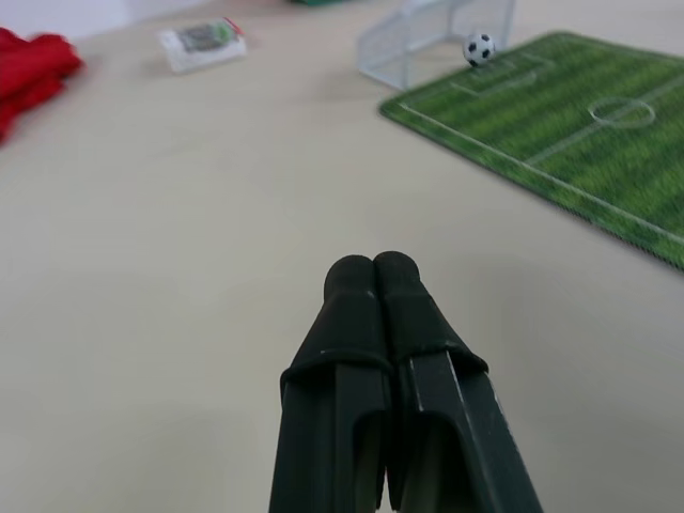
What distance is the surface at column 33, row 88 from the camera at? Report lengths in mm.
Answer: about 388 millimeters
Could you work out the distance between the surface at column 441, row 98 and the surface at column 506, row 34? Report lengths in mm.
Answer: about 145 millimeters
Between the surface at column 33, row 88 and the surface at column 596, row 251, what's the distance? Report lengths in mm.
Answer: about 475 millimeters
